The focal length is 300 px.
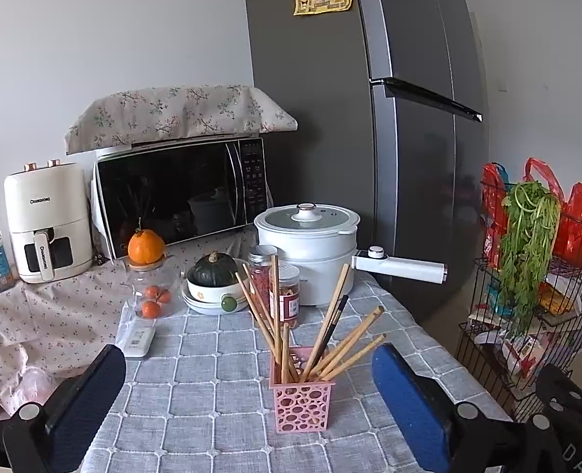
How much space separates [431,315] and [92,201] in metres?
1.204

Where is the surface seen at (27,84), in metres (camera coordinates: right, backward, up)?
(-0.817, -0.617, 0.532)

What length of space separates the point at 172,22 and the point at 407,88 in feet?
2.725

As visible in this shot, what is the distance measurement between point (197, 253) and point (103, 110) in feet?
1.487

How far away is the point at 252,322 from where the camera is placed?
60.6 cm

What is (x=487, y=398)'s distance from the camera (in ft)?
1.162

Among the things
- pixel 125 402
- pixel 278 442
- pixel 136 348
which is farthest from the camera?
pixel 136 348

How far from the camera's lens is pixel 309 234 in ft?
1.918

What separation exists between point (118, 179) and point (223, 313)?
0.385 m

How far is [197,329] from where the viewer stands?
575mm

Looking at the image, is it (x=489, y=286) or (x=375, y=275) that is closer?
(x=489, y=286)

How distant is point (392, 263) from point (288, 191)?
545mm

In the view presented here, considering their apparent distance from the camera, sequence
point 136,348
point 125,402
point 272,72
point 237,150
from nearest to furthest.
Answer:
point 125,402 → point 136,348 → point 237,150 → point 272,72

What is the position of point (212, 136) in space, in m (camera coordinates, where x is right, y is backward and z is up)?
(-0.190, -0.724, 0.255)

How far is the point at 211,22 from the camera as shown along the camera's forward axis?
0.924m

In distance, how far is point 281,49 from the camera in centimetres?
89.8

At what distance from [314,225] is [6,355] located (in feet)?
2.795

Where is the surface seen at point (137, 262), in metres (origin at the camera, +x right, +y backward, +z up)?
(-0.316, -0.573, -0.049)

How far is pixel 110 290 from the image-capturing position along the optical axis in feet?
2.221

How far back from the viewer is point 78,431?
5.6 cm

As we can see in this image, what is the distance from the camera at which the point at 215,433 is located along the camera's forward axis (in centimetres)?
33.9

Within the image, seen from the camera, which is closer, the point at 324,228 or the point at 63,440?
the point at 63,440

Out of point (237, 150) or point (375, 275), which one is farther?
point (375, 275)
